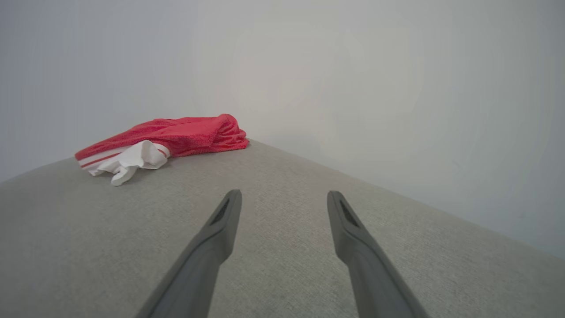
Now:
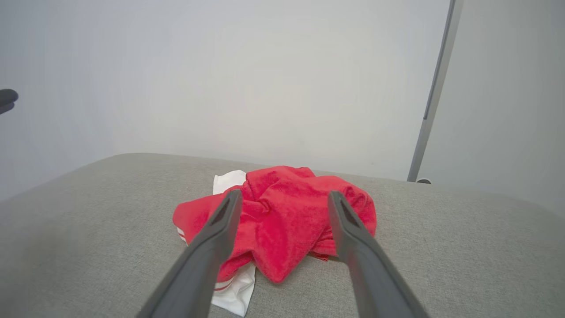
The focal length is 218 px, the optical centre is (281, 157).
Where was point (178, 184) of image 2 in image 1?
[249, 186]
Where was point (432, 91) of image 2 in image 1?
out of view
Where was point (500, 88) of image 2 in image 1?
out of view
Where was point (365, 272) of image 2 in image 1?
on the gripper
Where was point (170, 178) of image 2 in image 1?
[242, 172]
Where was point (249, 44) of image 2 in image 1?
[376, 17]
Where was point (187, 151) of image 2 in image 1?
[267, 137]
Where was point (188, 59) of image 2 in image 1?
[292, 32]
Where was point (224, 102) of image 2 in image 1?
[323, 89]
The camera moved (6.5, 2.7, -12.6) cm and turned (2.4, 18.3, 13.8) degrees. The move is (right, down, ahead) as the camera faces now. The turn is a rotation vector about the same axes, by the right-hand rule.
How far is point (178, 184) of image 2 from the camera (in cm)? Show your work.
Match in image 1: (249, 186)
Lens distortion: small
Corrected for the turn = (249, 186) rotated by (-2.4, -18.3, -13.8) degrees = (182, 215)
Parallax in y = 215 - 184 = 31 px
Pixels from centre = 215 - 157 = 58 px
Depth = (focal length * move down - pixels from centre * move ahead) / parallax = (218 * 2.7 - 58 * (-12.6)) / 31 = (588.6 - (-730.8)) / 31 = 1319.4 / 31 = 42.6 cm
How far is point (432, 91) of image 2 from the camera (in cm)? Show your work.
Match in image 1: out of view, so can't triangulate
Depth: about 54.1 cm
